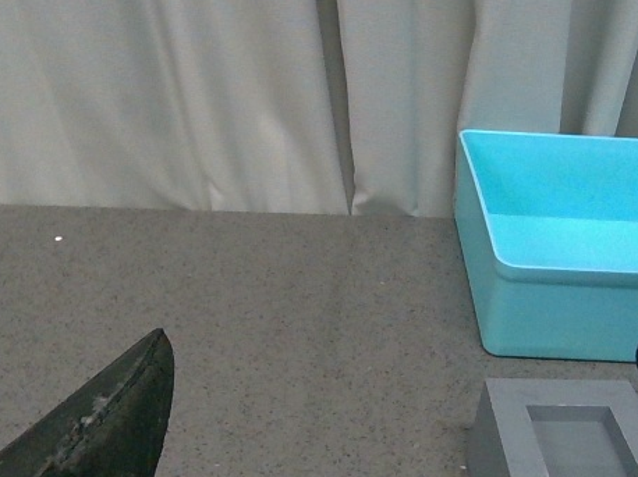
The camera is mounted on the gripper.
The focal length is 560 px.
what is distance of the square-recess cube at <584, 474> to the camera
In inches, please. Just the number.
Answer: 11.7
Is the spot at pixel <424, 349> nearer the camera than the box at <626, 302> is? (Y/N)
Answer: N.
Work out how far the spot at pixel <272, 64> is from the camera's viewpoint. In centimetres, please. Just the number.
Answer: 56.1
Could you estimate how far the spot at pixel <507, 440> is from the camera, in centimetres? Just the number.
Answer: 30.2
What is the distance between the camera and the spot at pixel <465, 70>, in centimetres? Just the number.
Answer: 56.4
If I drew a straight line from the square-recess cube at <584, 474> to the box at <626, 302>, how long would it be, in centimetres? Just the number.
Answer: 15.8
